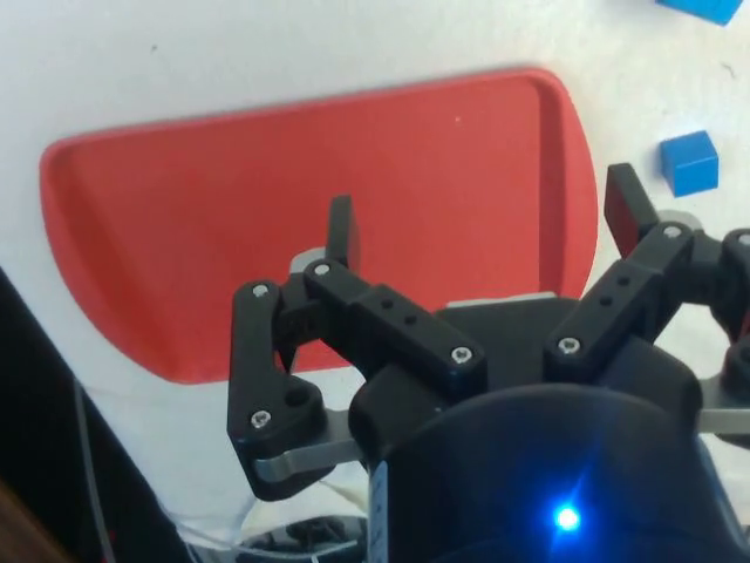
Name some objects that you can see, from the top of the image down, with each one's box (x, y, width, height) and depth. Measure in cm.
- red plastic tray: [41, 69, 557, 315], 51.4 cm
- blue cube: [660, 131, 60, 66], 47.2 cm

